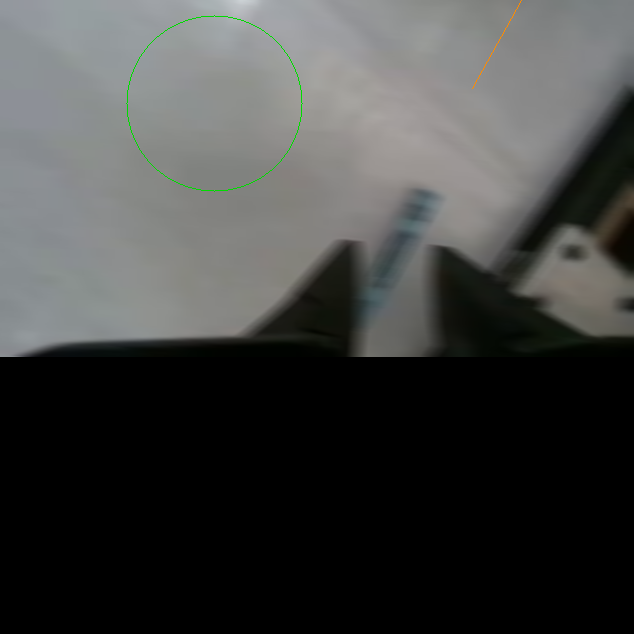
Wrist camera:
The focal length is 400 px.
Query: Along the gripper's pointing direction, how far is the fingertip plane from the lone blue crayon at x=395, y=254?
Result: 2.6 inches more.
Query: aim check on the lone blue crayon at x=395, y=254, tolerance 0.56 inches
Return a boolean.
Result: false
